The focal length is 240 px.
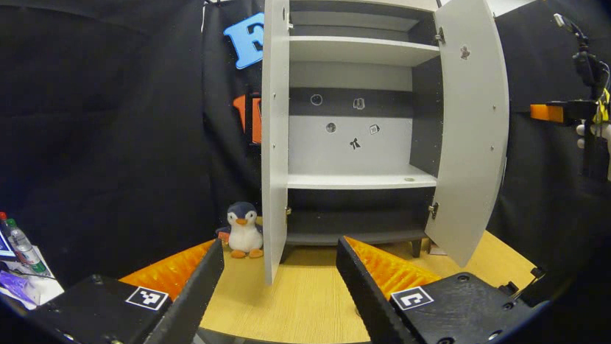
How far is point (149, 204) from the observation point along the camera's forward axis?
0.849 m

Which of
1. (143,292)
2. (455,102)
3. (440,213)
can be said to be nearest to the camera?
(143,292)

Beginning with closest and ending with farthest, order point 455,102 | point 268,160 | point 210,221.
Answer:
1. point 268,160
2. point 455,102
3. point 210,221

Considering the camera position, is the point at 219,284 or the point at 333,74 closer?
the point at 219,284

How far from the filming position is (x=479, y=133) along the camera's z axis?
44.2 cm

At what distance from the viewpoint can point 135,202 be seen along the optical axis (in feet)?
2.531

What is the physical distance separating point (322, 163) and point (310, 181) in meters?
0.243

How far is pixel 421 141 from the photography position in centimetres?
78.5

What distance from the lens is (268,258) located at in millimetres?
438

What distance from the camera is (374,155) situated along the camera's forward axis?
89.9 cm

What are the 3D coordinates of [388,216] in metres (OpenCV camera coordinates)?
(0.310, 0.195, 0.836)

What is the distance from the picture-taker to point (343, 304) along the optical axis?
53.9 centimetres

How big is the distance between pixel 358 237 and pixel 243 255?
0.391 m

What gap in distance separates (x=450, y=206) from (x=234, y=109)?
3.513 feet

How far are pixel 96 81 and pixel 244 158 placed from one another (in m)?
0.820

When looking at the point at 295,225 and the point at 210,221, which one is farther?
the point at 210,221

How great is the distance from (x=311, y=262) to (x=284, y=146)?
0.470m

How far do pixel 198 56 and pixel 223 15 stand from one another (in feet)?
1.161

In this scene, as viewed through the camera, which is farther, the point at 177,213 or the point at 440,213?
the point at 177,213

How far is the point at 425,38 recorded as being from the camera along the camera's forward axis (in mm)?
611

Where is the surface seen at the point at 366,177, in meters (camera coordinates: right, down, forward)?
(0.193, 0.023, 0.733)

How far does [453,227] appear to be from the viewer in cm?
53.7

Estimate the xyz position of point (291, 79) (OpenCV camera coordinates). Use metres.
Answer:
(-0.046, -0.390, 0.811)
